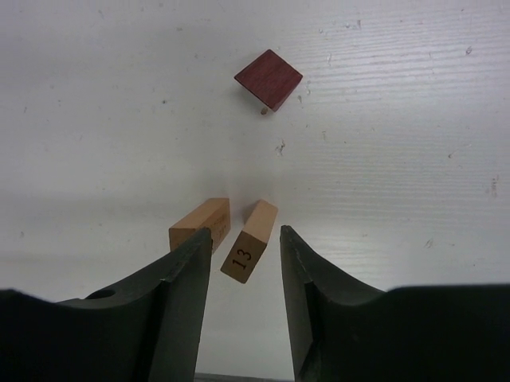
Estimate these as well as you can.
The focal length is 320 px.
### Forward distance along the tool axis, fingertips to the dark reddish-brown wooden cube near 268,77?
About 3.8 inches

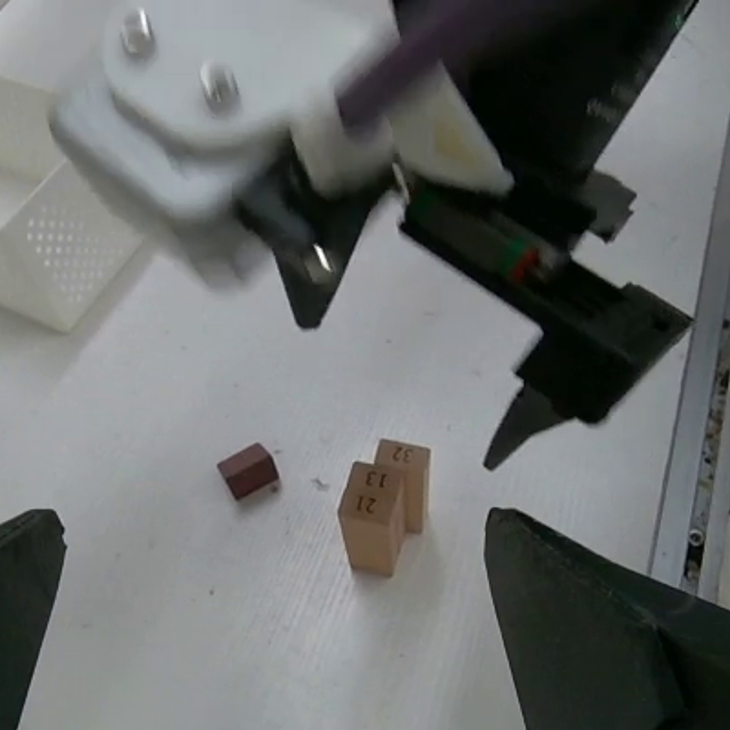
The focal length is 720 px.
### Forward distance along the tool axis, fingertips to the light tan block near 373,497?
About 4.3 inches

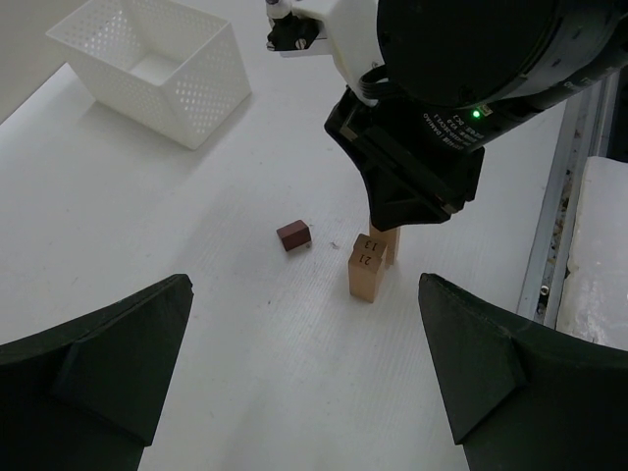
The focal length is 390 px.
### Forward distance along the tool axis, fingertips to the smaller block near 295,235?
About 6.5 inches

